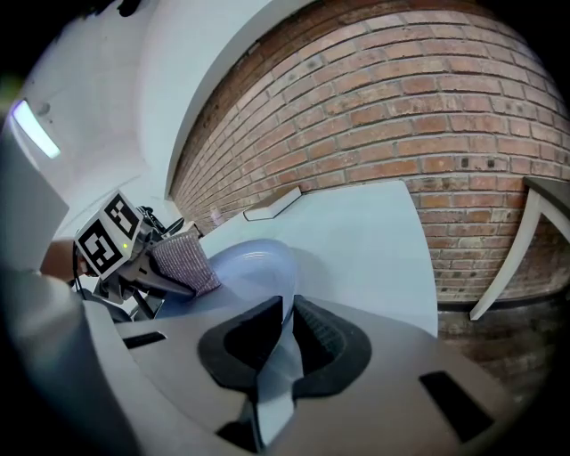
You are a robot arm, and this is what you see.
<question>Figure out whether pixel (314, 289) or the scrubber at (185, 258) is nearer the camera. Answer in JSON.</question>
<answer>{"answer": "pixel (314, 289)"}</answer>
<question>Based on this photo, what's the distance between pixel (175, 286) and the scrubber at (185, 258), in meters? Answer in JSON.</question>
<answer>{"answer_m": 0.048}</answer>
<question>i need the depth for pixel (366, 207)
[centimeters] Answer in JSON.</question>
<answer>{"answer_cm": 28.5}</answer>
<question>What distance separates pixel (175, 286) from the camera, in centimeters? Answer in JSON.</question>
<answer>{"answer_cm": 16.5}</answer>
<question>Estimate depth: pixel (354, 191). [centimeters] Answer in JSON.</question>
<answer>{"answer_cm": 39.9}</answer>
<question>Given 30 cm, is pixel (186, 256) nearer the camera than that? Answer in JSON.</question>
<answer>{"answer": true}</answer>
